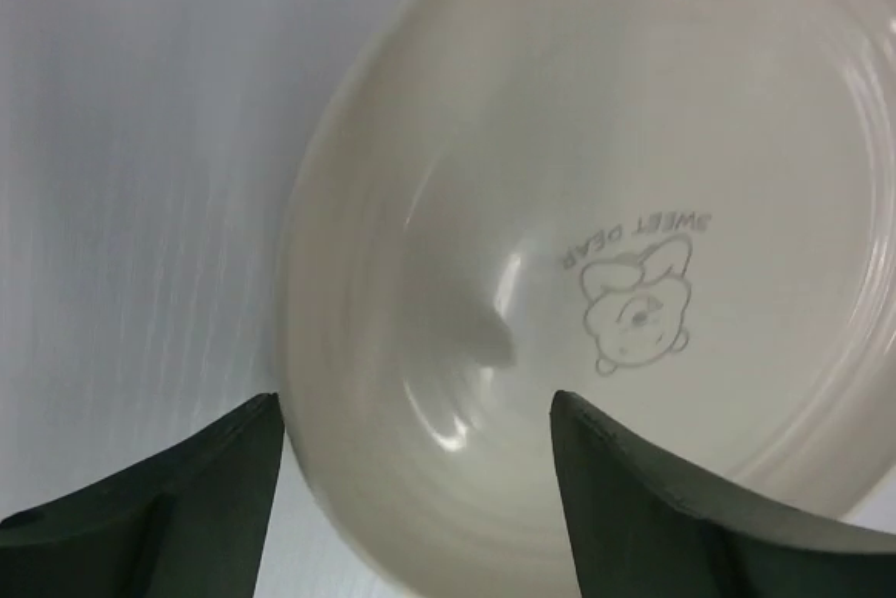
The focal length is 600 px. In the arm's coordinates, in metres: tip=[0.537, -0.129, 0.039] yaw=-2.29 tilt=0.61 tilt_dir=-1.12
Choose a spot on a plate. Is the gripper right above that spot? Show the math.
Plate: at (599, 181)
Going straight down, the gripper lands at: (406, 391)
Gap right in the image ~ 0.050 m
Gap up in the image ~ 0.052 m
Image right, in the arm's axes = (cos(yaw), sin(yaw)) = (cos(-2.29), sin(-2.29)) = (-0.659, -0.752)
Image up, in the arm's axes = (-sin(yaw), cos(yaw)) = (0.752, -0.659)
Move = gap right * image right + gap up * image up = 0.050 * (-0.659, -0.752) + 0.052 * (0.752, -0.659) = (0.006, -0.072) m
New position = tip + move = (0.537, -0.129) + (0.006, -0.072) = (0.543, -0.201) m
Distance to move = sqrt(0.006**2 + (-0.072)**2) = 0.072 m
Lined up (within 0.02 m)? 0.072 >= 0.02, so no
